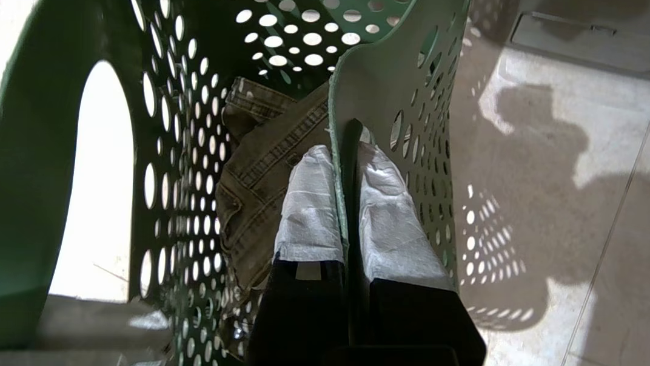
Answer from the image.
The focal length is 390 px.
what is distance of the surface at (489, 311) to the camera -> 59.8 cm
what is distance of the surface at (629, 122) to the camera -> 53.2 cm
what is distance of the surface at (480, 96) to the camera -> 58.4 cm
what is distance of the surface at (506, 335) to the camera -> 59.0 cm
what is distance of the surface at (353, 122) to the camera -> 11.7 cm
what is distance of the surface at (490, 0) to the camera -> 43.7 cm
